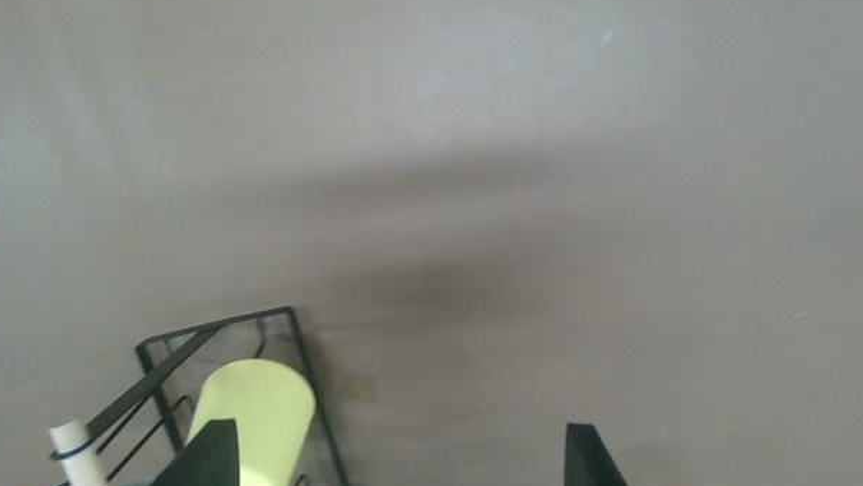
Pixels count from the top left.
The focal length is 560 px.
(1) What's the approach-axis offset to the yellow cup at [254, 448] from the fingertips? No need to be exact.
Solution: About 13 centimeters
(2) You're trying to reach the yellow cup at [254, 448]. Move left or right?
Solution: Left
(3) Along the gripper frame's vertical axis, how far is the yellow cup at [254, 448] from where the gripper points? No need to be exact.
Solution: 7 centimeters down
